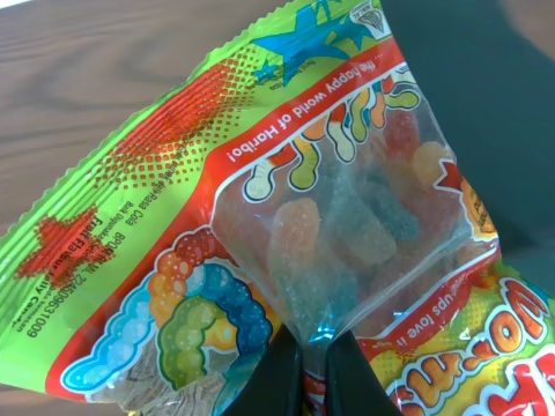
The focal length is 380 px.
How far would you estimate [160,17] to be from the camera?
13.59 inches

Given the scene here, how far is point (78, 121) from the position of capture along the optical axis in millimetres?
333

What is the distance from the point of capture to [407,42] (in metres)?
0.304

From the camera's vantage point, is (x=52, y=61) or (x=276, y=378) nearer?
(x=276, y=378)

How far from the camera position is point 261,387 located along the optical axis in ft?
0.203

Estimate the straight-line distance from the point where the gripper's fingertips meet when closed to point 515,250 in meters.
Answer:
0.227

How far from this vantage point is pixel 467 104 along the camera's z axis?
0.285 m

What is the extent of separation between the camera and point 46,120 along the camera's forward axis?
338mm

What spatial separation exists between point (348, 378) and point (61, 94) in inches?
14.37

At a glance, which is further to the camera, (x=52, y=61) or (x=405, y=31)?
(x=52, y=61)

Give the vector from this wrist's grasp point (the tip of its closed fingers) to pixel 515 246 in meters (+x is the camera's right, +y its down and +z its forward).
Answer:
(0.163, -0.006, 0.159)

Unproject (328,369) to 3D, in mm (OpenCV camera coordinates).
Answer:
(10, 31, 70)

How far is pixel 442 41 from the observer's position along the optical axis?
30.0 cm

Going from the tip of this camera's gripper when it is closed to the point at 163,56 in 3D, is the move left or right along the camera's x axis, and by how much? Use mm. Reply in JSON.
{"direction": "left", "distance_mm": 106}

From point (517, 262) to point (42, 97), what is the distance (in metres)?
0.409

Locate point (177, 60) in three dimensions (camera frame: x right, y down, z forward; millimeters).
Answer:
(-85, -127, 333)

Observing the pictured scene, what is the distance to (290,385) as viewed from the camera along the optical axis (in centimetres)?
6.4

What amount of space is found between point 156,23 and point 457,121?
27.3 centimetres

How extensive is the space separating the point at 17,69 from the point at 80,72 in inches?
2.33

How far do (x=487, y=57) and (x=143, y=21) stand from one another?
11.77 inches

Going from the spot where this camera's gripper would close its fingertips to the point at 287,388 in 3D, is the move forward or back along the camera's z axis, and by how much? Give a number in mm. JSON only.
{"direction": "back", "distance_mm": 33}

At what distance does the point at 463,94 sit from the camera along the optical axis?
0.287m

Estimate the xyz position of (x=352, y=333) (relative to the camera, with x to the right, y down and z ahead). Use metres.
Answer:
(0.017, 0.028, 0.083)

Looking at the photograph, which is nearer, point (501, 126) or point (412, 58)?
point (501, 126)

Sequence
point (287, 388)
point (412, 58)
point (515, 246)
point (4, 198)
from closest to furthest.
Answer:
point (287, 388) → point (515, 246) → point (412, 58) → point (4, 198)

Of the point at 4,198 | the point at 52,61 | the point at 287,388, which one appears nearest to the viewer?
the point at 287,388

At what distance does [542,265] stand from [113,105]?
360mm
